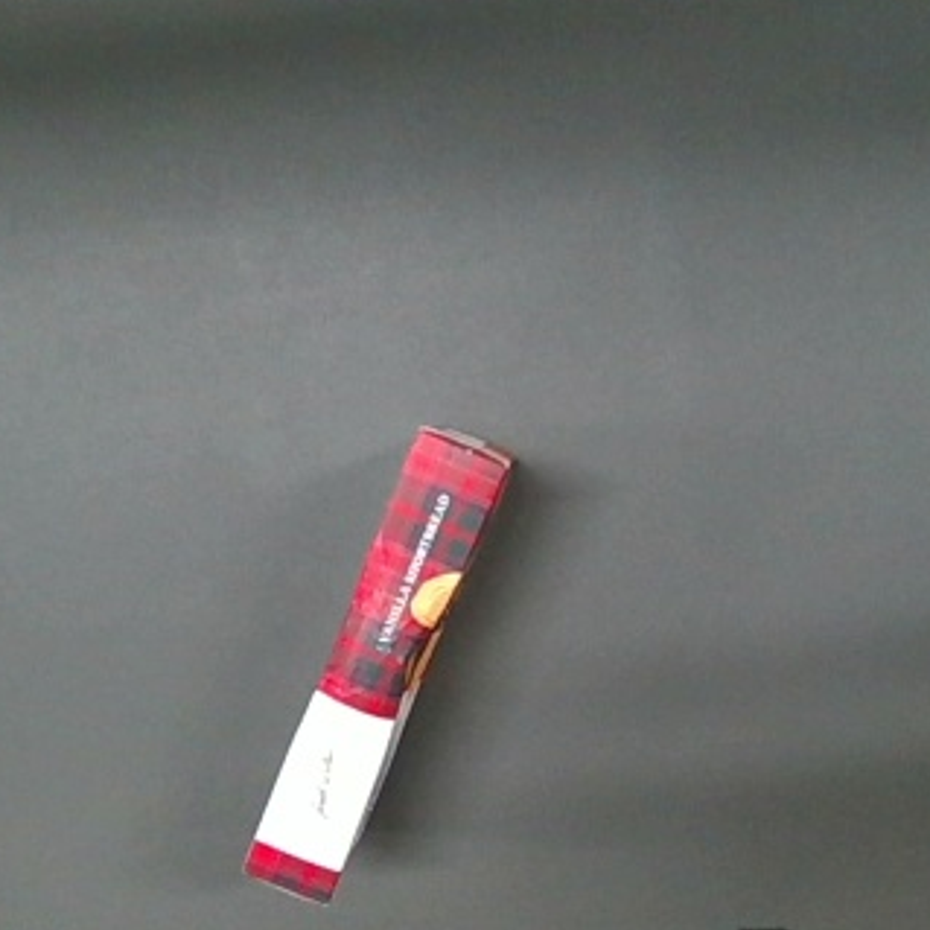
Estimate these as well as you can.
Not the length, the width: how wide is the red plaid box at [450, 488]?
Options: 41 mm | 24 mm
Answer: 41 mm
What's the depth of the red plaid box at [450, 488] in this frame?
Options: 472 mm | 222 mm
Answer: 472 mm
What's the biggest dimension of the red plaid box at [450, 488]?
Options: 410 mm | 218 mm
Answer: 218 mm
